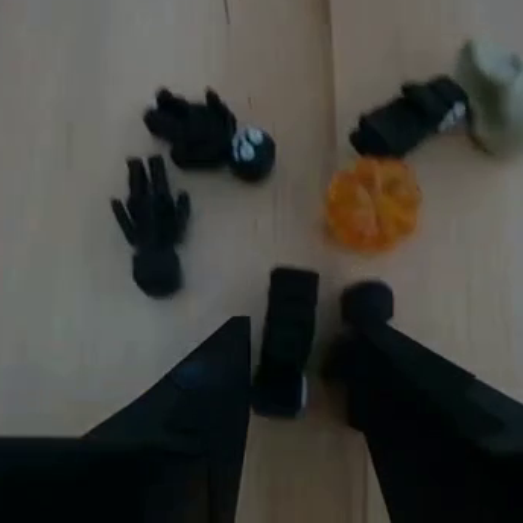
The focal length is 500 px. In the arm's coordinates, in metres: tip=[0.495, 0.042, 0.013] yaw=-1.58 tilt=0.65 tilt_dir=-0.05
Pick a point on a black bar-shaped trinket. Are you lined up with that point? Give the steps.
Black bar-shaped trinket: at (286, 318)
Spot straight below the gripper: (293, 340)
Error right in the picture ≈ -0.001 m
Error up in the picture ≈ 0.005 m
Picture right, in the arm's axes = (cos(yaw), sin(yaw)) = (cos(-1.58), sin(-1.58)) = (-0.009, -1.000)
Picture up, in the arm's axes = (-sin(yaw), cos(yaw)) = (1.000, -0.009)
Move = error right × picture right + error up × picture up = -0.001 × (-0.009, -1.000) + 0.005 × (1.000, -0.009) = (0.005, 0.001) m
Goal = tip + move = (0.495, 0.042) + (0.005, 0.001) = (0.500, 0.043) m
Length of the move = √(0.005² + 0.001²) = 0.005 m
Lined up (within 0.02 m)? 0.005 < 0.02, so yes
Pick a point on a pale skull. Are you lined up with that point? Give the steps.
Pale skull: at (513, 99)
Spot straight below the gripper: (293, 340)
Error right in the picture ≈ 0.056 m
Error up in the picture ≈ 0.061 m
Picture right, in the arm's axes = (cos(yaw), sin(yaw)) = (cos(-1.58), sin(-1.58)) = (-0.009, -1.000)
Picture up, in the arm's axes = (-sin(yaw), cos(yaw)) = (1.000, -0.009)
Move = error right × picture right + error up × picture up = 0.056 × (-0.009, -1.000) + 0.061 × (1.000, -0.009) = (0.060, -0.057) m
Goal = tip + move = (0.495, 0.042) + (0.060, -0.057) = (0.555, -0.015) m
Length of the move = √(0.060² + (-0.057)²) = 0.083 m
Lined up (within 0.02 m)? 0.083 ≥ 0.02, so no
